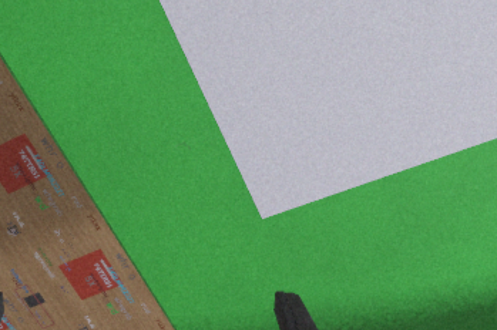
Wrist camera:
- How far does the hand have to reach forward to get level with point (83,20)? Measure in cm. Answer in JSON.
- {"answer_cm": 12.2}
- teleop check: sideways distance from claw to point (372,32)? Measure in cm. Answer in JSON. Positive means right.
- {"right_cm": 7.7}
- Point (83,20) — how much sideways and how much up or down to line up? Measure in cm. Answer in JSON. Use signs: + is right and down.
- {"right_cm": -1.9, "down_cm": -3.4}
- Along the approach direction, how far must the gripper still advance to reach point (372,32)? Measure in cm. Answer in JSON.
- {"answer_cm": 10.8}
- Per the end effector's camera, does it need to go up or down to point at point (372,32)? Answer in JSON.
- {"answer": "up"}
